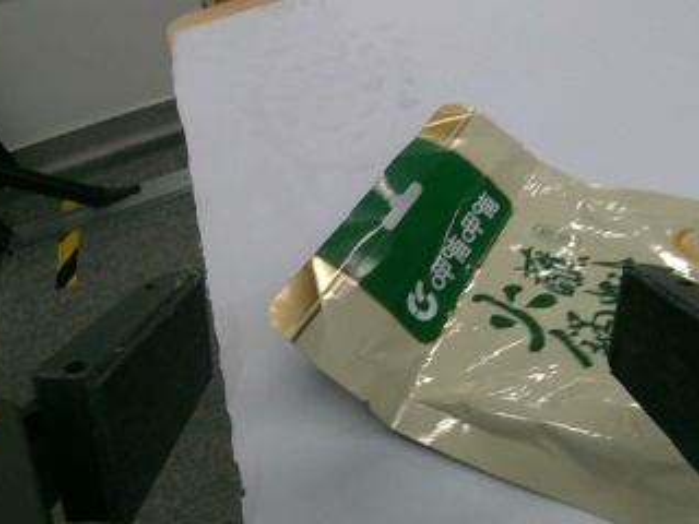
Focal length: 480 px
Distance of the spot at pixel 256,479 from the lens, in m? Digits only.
0.144
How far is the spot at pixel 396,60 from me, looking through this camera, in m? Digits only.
0.287
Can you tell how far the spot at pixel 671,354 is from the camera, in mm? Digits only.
78
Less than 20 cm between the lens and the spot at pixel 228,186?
No
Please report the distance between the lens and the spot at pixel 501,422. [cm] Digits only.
13.5
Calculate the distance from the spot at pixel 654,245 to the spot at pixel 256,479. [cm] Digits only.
15.8
